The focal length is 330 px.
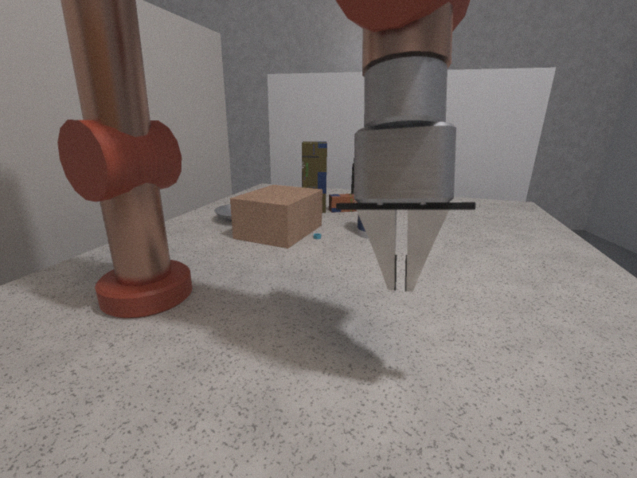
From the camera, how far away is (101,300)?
1.407 feet

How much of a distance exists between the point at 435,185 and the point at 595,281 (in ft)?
1.575

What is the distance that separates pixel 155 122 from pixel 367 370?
39.6cm

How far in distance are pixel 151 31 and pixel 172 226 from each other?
1.834 ft

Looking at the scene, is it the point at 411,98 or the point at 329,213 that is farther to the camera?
the point at 329,213

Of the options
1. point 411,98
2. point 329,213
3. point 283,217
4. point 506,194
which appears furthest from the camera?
point 506,194

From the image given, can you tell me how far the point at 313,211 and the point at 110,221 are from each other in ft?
1.393

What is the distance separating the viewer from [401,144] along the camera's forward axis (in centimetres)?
26.1

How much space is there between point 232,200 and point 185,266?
224 mm

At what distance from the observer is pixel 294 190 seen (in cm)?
77.5

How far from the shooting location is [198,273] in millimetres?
556

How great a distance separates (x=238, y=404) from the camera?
0.996 ft

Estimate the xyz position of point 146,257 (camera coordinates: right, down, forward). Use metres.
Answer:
(-0.223, 0.024, 0.433)

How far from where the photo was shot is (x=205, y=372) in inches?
13.42

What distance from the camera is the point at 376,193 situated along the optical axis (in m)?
0.271

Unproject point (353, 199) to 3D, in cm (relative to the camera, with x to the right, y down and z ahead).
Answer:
(9.7, -11.0, 93.1)

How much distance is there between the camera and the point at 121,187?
15.18 inches

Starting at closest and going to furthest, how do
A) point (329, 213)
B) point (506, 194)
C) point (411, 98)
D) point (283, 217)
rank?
point (411, 98)
point (283, 217)
point (329, 213)
point (506, 194)

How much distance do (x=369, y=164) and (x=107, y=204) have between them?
0.326 metres

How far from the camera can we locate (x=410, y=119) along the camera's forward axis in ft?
0.816

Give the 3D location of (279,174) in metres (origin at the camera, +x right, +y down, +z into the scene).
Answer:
(-0.165, -0.274, 1.428)

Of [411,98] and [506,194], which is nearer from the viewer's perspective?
[411,98]
